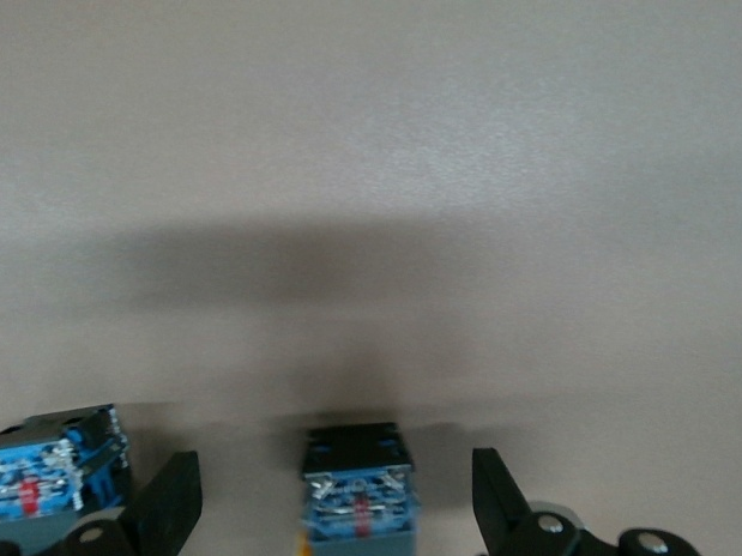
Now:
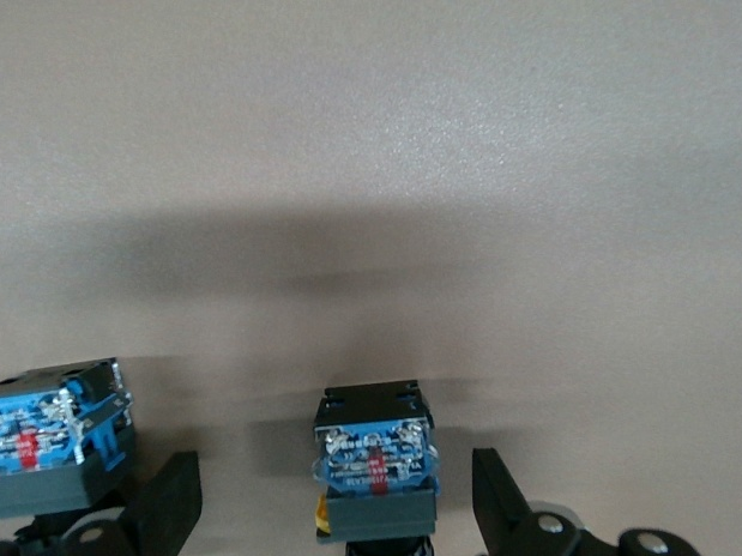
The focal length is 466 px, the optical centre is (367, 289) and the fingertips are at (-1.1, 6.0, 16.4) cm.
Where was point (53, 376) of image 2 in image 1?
[54, 425]
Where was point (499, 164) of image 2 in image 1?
[493, 178]
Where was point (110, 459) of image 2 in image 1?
[107, 502]
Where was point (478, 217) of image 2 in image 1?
[471, 232]
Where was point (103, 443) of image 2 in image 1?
[101, 488]
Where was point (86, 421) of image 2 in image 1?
[85, 468]
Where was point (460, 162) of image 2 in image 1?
[454, 175]
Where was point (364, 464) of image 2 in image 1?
[350, 509]
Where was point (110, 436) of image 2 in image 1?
[108, 480]
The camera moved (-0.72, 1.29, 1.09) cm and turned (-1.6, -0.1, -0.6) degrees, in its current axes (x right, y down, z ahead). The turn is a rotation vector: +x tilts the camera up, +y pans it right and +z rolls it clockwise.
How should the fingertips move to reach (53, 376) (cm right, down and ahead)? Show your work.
In image 1: (54, 425)
Lens distortion: small
Without the rotation = (54, 425) rotated by (1.6, 0.1, 0.6) degrees = (56, 408)
Parallax in y = 408 - 376 = 32 px
Pixels from centre = 408 - 289 = 119 px
Depth = (focal length * move down - pixels from centre * move ahead) / parallax = (466 * 1.29 - 119 * 1.09) / 32 = (601.14 - 129.71) / 32 = 471.43 / 32 = 14.7 cm
Right of the camera = (x - centre x) * depth / focal length = (53 - 367) * 14.7 / 466 = -9.9 cm
Down from the camera = (y - centre y) * depth / focal length = (376 - 289) * 14.7 / 466 = 2.7 cm
Offset = (right, down, depth) - fingertips = (-9.9, 2.7, 14.7) - (-1.1, 6.0, 16.4) = (-8.8, -3.3, -1.7) cm
Between the fingers? no
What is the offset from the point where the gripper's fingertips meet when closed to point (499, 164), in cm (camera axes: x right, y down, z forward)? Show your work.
In image 1: (493, 178)
Lens distortion: small
Without the rotation = (493, 178) rotated by (1.6, 0.1, 0.6) degrees = (496, 165)
Parallax in x = 496 - 499 = -3 px, too small to triangulate
Estimated depth: about 14.5 cm
Right of the camera = (x - centre x) * depth / focal length = (499 - 367) * 14.5 / 466 = 4.1 cm
Down from the camera = (y - centre y) * depth / focal length = (164 - 289) * 14.5 / 466 = -3.9 cm
Offset = (right, down, depth) - fingertips = (4.1, -3.9, 14.5) - (-1.1, 6.0, 16.4) = (5.2, -9.9, -1.9) cm
Between the fingers? no
